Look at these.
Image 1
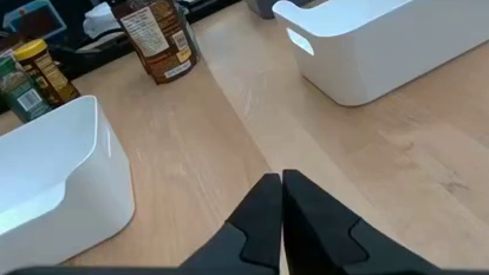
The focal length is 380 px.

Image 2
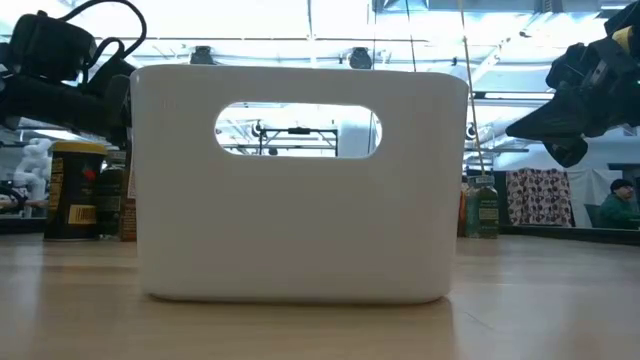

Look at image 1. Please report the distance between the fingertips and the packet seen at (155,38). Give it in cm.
44.7 cm
